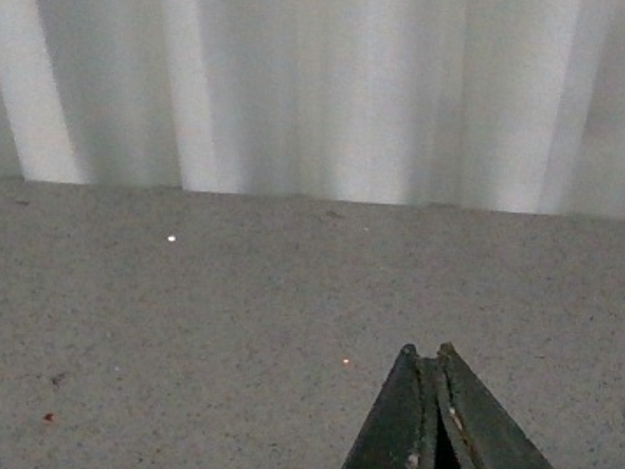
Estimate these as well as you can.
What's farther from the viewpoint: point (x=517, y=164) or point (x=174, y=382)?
point (x=517, y=164)
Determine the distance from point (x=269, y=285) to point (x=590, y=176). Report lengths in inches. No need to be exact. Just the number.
12
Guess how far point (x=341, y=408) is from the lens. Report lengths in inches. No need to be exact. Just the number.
17
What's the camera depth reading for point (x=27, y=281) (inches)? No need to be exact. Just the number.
21
